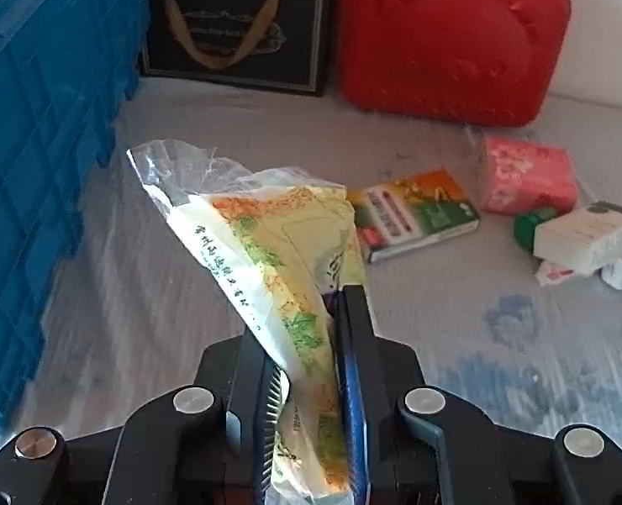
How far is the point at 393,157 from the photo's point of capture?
2.124ft

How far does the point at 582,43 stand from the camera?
2.313 feet

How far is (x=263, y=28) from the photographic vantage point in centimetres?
62.9

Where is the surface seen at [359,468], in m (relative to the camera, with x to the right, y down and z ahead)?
(0.007, 0.035, 0.077)

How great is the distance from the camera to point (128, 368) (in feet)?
1.46

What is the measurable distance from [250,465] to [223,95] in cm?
68.8

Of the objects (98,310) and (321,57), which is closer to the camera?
(98,310)

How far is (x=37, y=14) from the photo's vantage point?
29.9 cm

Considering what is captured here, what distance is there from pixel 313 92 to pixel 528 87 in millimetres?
301

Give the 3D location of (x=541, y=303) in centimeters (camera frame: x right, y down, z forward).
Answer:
(24.6, 6.2, 51.7)

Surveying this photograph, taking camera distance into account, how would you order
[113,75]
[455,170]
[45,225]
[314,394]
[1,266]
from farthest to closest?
1. [455,170]
2. [113,75]
3. [45,225]
4. [1,266]
5. [314,394]

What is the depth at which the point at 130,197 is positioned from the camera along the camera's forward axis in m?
0.57

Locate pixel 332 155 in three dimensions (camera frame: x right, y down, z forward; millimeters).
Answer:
(27, -122, 643)

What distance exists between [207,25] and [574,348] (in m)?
0.60

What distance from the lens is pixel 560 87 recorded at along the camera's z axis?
2.543 feet

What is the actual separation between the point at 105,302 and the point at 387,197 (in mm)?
322

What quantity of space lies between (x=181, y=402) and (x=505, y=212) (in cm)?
56.7

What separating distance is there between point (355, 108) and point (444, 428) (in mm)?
670

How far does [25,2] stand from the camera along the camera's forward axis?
288mm

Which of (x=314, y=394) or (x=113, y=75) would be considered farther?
(x=113, y=75)

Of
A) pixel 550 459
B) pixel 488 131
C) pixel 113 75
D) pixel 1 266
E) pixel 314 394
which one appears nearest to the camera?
pixel 550 459

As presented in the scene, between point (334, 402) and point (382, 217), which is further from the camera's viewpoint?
point (382, 217)

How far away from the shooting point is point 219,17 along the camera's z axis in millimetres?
624
